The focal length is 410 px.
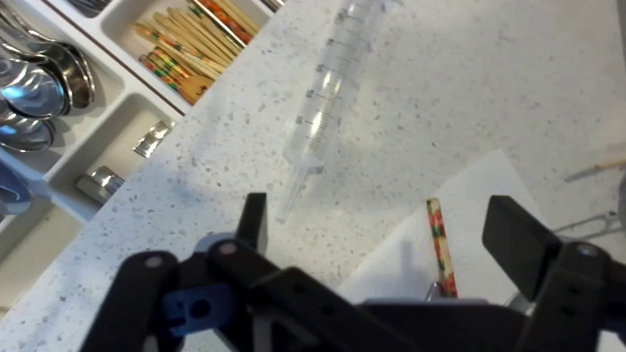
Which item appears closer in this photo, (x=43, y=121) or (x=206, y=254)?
(x=206, y=254)

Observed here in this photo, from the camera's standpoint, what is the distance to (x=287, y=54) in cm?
27.2

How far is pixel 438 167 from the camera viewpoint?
0.989 feet

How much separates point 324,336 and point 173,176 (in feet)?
0.66

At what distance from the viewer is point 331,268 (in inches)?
11.04

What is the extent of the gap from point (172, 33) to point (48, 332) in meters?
0.28

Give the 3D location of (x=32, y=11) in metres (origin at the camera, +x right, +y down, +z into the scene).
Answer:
(-0.243, -0.143, 0.345)

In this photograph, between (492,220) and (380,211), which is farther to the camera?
(380,211)

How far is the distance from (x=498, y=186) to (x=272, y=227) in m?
0.17

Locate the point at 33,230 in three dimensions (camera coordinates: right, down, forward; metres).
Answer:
(-0.256, 0.050, 0.367)

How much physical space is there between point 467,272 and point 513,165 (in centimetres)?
8.9

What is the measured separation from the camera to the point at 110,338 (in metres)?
0.08

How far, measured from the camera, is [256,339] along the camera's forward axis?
0.324 feet

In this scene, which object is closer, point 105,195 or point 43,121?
point 43,121

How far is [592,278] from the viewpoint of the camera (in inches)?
3.97

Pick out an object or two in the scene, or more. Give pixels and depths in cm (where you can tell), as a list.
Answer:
- patterned chopstick [441,242]: 29.7 cm
- clear syringe [326,100]

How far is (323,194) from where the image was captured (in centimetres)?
27.9

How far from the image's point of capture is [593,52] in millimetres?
330
